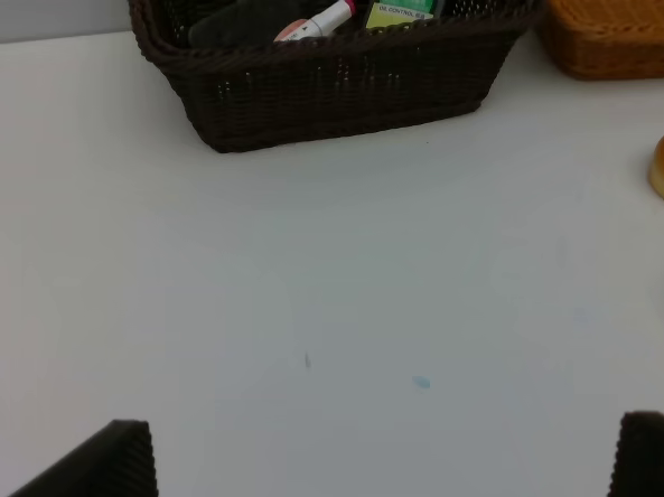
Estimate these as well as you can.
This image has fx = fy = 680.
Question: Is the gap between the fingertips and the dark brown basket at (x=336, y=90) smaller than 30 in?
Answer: yes

